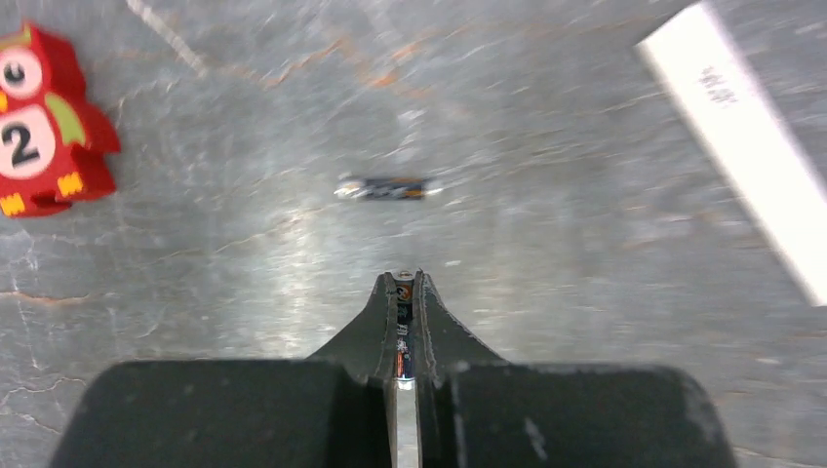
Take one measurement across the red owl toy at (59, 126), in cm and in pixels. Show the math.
True size ≈ 7.2 cm
Edges: (59, 38), (59, 211)
Size in the image = 211 - 38 = 173 px
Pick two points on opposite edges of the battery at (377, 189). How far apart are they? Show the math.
True size ≈ 4.8 cm
Edges: (336, 189), (442, 189)
Size in the image = 442 - 336 = 106 px
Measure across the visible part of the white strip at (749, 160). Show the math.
True size ≈ 3.6 cm
Edges: (726, 176), (791, 133)
Size in the image = √((791 - 726)² + (176 - 133)²) = 78 px
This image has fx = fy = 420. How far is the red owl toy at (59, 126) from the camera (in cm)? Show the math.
Distance from the camera = focal length · true size / size in the image = 420 · 7.2 / 173 = 17.5 cm
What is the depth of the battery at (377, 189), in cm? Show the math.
Distance from the camera = focal length · true size / size in the image = 420 · 4.8 / 106 = 19.0 cm
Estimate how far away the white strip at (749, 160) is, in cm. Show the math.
Distance from the camera = focal length · true size / size in the image = 420 · 3.6 / 78 = 19.4 cm
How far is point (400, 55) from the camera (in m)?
0.186
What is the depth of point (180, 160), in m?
0.188
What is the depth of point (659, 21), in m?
0.187
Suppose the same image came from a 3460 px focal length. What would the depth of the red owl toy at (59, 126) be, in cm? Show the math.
Distance from the camera = focal length · true size / size in the image = 3460 · 7.2 / 173 = 144.0 cm
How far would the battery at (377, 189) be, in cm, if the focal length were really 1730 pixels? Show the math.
Distance from the camera = focal length · true size / size in the image = 1730 · 4.8 / 106 = 78.3 cm
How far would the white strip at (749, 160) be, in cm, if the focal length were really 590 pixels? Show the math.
Distance from the camera = focal length · true size / size in the image = 590 · 3.6 / 78 = 27.2 cm
